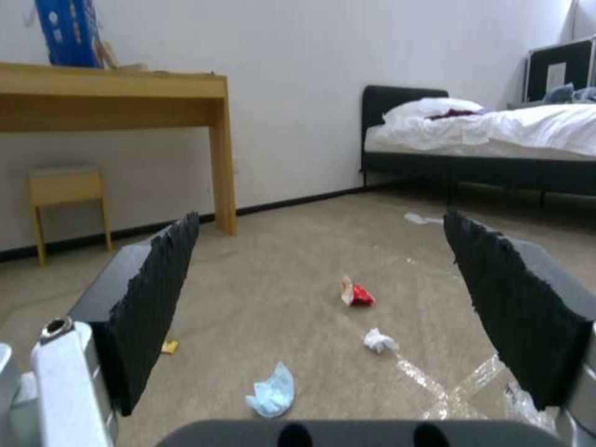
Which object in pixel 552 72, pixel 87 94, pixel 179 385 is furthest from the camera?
pixel 552 72

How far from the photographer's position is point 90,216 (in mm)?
1966

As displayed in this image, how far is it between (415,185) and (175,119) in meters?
2.47

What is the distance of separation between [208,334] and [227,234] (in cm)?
107.3

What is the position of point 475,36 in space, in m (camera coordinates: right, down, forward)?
(2.287, -1.827, 3.940)

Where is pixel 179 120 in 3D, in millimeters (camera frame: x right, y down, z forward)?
(-843, -540, 2114)

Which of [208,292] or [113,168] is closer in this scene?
[208,292]

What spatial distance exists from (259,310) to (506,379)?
31.41 inches

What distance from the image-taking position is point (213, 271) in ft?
5.00

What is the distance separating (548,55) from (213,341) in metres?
5.64

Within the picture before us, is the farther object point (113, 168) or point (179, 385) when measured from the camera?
point (113, 168)

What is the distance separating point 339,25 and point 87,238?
8.036ft

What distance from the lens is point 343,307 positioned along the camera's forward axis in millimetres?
1162

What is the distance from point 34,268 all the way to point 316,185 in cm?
208.8

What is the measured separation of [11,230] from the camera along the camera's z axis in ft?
5.82

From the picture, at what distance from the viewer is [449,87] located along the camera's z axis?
3790 millimetres

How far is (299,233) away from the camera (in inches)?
80.18

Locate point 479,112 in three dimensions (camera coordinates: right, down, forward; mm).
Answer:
(1638, -763, 2754)

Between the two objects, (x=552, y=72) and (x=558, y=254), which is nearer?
(x=558, y=254)

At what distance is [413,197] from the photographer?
111.69 inches

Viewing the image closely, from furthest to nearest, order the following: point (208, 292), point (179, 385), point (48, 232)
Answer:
point (48, 232), point (208, 292), point (179, 385)

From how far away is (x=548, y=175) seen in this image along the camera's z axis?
1837mm

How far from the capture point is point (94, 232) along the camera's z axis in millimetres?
1985
